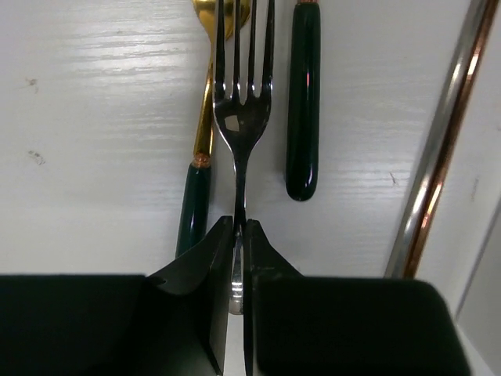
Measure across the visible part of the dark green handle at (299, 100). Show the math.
Real size ~ 1.2 cm
Endpoints: (288, 100), (318, 102)
Apparent size = sqrt((318 - 288)**2 + (102 - 100)**2) = 30 px
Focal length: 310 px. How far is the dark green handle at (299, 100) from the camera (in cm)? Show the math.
Distance from the camera = focal length * real size / apparent size = 310 * 1.2 / 30 = 12.4 cm
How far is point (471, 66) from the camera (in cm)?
12.8
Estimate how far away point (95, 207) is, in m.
0.15
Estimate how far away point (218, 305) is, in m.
0.08
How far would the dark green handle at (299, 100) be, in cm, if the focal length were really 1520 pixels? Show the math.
Distance from the camera = focal length * real size / apparent size = 1520 * 1.2 / 30 = 60.8 cm
